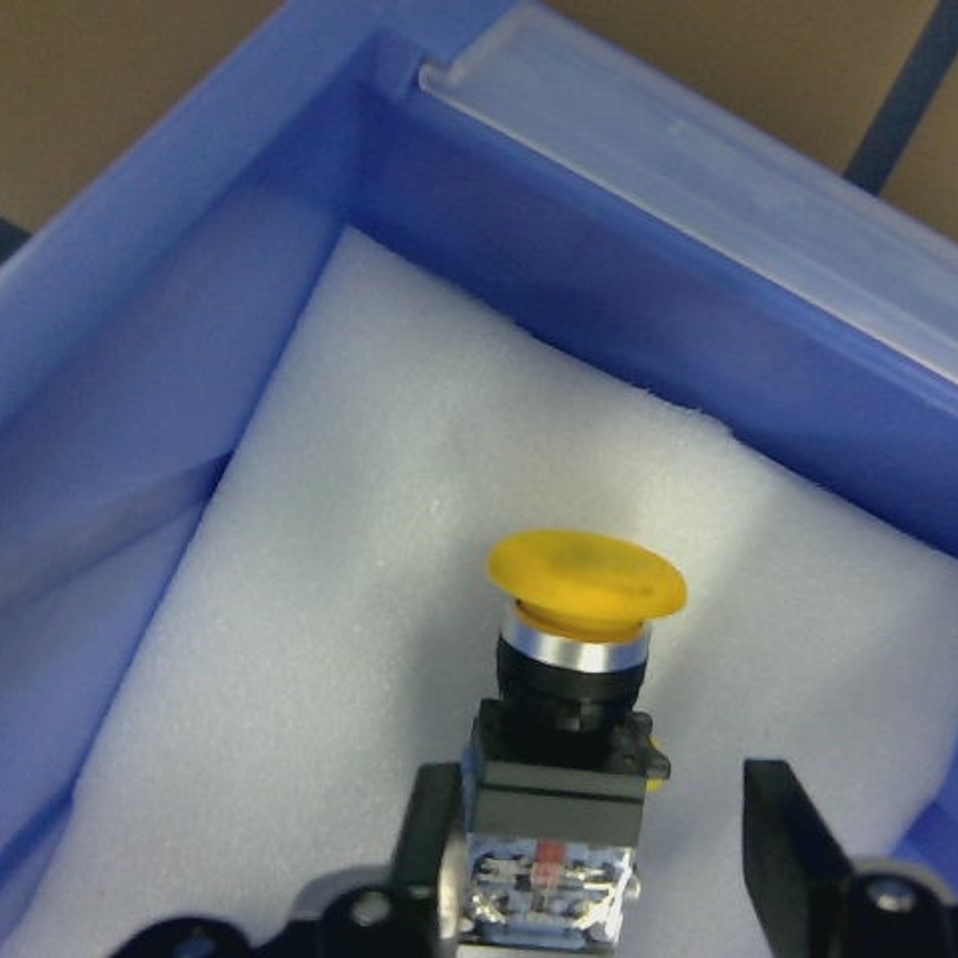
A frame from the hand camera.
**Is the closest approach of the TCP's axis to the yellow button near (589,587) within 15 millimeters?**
no

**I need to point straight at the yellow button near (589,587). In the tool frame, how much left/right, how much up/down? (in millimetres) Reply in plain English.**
Move 2 millimeters to the left and 37 millimeters up.

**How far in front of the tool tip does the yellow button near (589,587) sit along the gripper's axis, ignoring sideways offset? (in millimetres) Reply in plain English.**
11 millimeters ahead.

